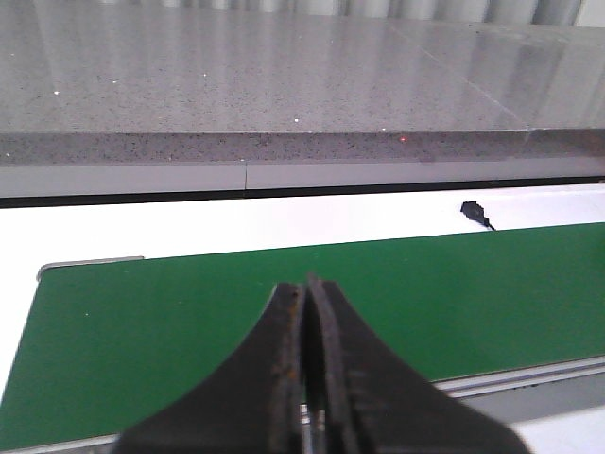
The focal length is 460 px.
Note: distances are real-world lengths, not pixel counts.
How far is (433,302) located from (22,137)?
455 millimetres

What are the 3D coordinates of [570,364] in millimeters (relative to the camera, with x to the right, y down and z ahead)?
(190, 113, 332)

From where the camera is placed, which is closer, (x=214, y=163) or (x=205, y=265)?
(x=205, y=265)

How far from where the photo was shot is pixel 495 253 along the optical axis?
1.413 feet

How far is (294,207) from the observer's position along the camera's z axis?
1.945 feet

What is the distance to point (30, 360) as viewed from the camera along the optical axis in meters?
0.304

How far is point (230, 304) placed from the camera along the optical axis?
0.358 m

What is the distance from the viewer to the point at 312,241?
53.9 cm

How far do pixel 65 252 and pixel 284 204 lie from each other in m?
0.254

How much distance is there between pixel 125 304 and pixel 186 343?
63 mm

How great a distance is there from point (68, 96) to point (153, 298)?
35.9 centimetres

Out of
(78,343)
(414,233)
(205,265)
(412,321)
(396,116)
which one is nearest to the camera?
(78,343)

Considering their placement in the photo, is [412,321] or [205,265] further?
[205,265]

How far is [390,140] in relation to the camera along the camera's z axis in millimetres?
586

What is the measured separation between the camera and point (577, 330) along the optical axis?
0.359 metres

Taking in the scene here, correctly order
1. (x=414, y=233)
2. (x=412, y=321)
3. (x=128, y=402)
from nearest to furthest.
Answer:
(x=128, y=402), (x=412, y=321), (x=414, y=233)

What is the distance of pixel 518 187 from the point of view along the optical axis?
68.0 cm

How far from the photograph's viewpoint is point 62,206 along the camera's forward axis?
0.558m

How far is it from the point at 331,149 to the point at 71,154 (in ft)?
0.990

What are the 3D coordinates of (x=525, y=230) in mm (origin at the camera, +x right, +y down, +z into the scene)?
(221, 24, 464)

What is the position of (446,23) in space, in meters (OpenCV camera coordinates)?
(0.353, -0.450, 1.150)

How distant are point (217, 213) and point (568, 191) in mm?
506

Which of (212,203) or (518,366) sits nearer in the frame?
(518,366)
